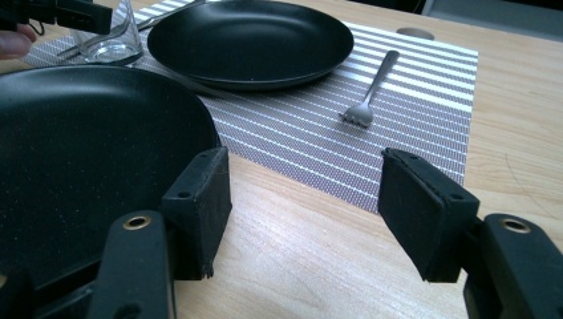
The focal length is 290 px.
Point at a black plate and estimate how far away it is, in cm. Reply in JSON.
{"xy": [239, 44], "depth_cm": 32.5}
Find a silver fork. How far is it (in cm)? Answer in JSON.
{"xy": [359, 114], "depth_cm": 24.5}
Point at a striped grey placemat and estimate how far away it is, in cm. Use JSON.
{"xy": [280, 128], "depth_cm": 23.5}
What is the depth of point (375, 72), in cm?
30.7
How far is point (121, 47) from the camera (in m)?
0.280
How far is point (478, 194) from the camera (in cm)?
19.3
